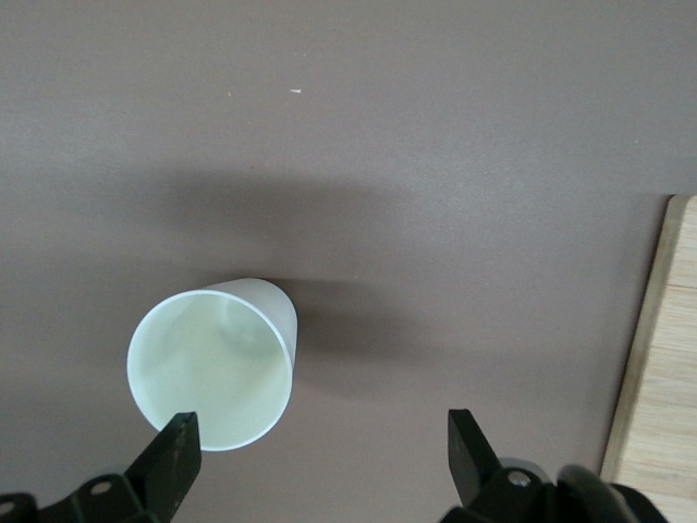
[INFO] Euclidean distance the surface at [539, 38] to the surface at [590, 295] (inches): 6.0
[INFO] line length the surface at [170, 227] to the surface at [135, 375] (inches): 3.8
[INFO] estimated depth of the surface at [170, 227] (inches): 10.1
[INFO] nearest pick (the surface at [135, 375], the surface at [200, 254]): surface at [135, 375]
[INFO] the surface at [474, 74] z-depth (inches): 9.3
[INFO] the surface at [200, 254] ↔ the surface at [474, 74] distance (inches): 7.6
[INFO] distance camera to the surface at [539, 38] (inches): 9.2
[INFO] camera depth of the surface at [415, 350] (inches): 10.4
